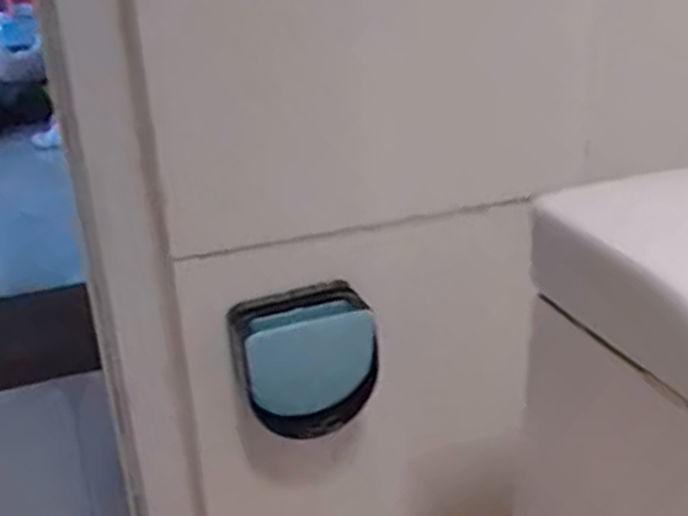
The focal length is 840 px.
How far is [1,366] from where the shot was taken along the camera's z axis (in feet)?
4.84

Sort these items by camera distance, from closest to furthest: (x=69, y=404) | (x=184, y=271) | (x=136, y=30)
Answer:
(x=136, y=30), (x=184, y=271), (x=69, y=404)

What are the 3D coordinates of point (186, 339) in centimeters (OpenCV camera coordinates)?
(-9.9, 5.2, 53.7)

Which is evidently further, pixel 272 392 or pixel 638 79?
pixel 638 79

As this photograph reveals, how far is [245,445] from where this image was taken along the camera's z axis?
0.58 m

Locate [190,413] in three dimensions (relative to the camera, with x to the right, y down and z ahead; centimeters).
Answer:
(-10.2, 10.4, 56.4)

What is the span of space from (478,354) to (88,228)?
284 mm

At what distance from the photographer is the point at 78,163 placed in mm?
509

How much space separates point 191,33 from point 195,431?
0.26 meters

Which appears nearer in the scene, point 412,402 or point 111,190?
point 111,190

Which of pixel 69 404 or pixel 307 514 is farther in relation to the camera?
pixel 69 404

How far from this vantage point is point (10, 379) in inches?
58.56

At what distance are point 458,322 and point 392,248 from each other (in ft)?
0.27

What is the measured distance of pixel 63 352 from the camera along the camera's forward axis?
151.6cm

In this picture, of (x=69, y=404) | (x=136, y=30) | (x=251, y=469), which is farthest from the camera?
(x=69, y=404)

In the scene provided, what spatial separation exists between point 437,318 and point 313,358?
11.5 cm

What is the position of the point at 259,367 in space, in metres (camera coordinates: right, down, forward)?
(-0.051, 0.066, 0.504)

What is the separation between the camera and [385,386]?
1.972ft

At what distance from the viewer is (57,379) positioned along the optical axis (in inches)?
60.64

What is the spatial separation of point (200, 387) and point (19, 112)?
196.8cm

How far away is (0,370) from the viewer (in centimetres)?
147.6

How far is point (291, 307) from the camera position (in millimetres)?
533

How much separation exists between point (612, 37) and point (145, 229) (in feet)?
1.12
